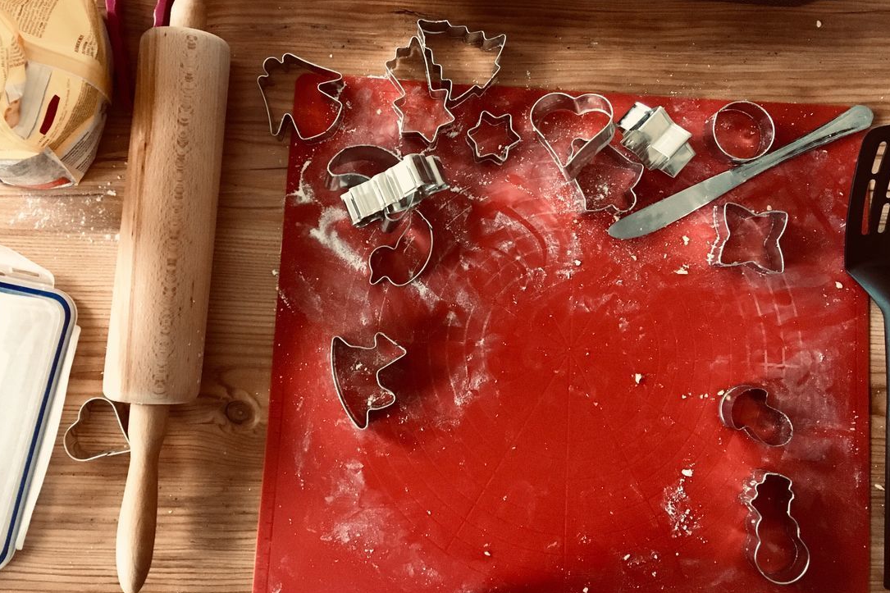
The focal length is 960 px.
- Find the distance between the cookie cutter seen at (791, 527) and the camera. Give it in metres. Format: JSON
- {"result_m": 0.598}
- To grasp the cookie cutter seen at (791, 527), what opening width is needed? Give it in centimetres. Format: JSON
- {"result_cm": 3.2}
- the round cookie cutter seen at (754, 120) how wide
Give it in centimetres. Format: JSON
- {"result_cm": 4.2}
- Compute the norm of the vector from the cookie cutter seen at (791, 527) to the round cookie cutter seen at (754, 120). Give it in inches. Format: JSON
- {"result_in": 10.1}
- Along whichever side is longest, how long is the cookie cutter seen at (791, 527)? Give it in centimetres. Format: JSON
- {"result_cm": 7.2}
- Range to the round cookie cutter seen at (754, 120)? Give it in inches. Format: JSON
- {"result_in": 24.6}
